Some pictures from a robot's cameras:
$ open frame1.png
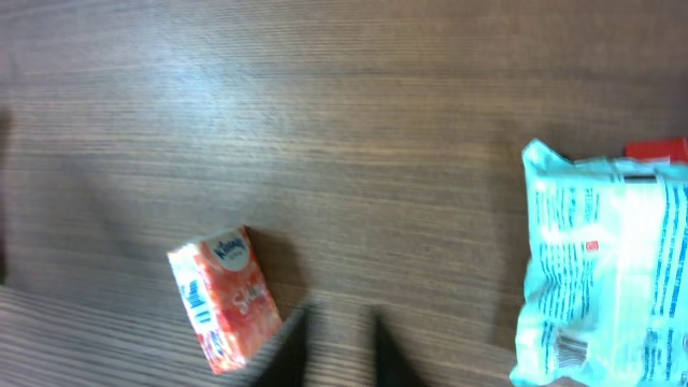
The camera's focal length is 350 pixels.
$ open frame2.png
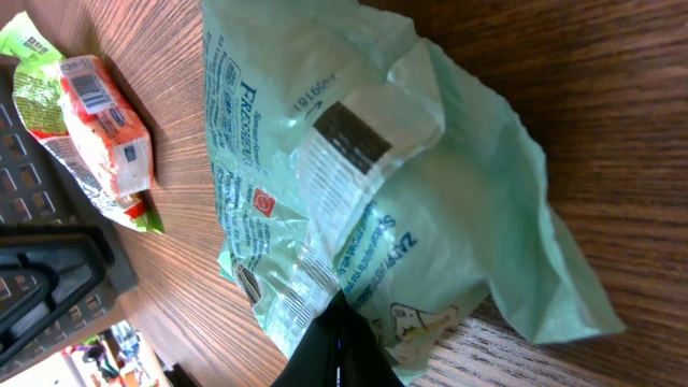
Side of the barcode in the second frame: left.
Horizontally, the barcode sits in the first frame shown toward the right.
